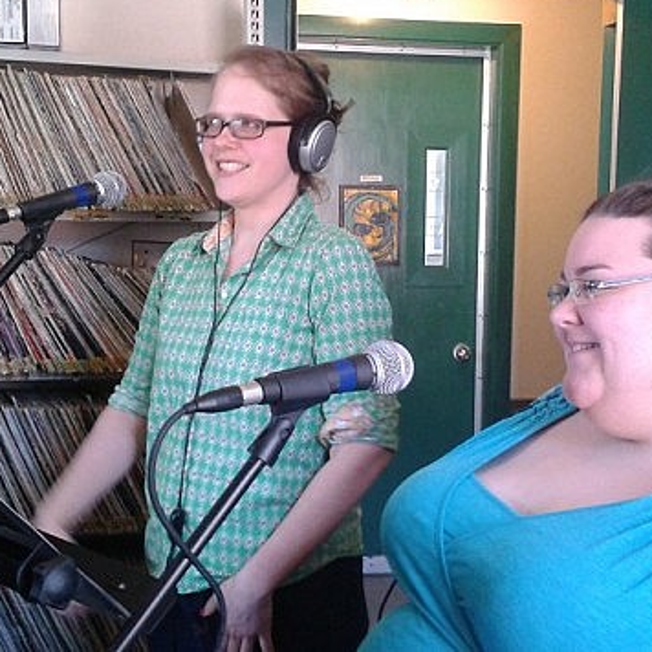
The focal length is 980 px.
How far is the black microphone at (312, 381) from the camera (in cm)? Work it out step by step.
Opposite edges: (183, 407), (415, 371)
True size across the view ≈ 23.2 cm
Size in pixels = √((415 − 183)² + (407 − 371)²) = 235 px
Depth = focal length × true size ÷ size in pixels = 980 × 23.2 ÷ 235 = 96.7 cm
